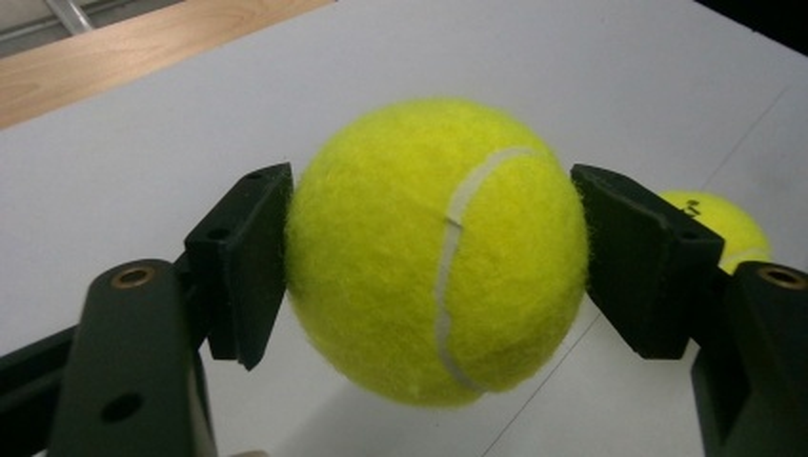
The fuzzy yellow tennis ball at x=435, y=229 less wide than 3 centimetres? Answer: No.
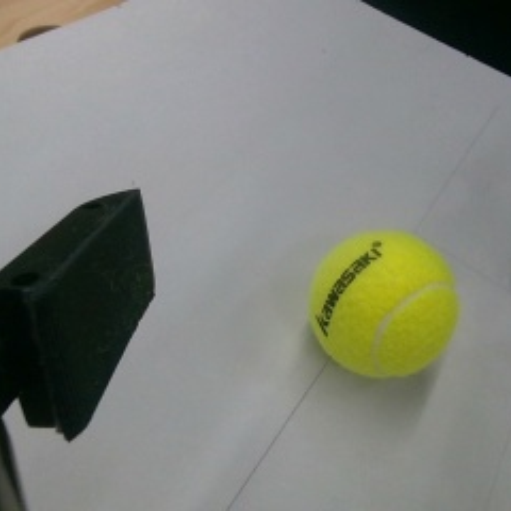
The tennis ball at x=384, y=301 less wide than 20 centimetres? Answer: Yes.
